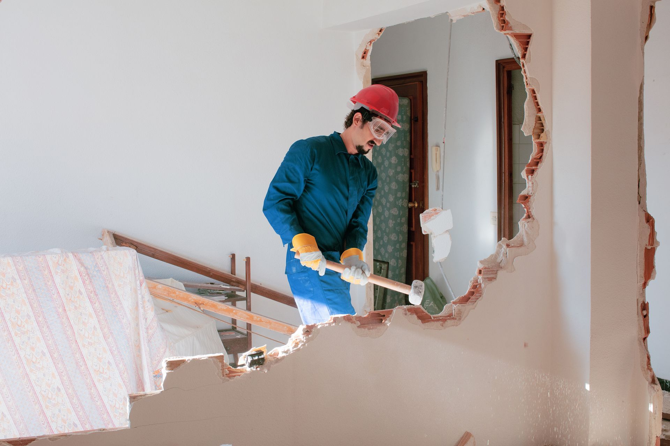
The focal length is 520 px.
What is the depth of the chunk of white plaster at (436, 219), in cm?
247.7
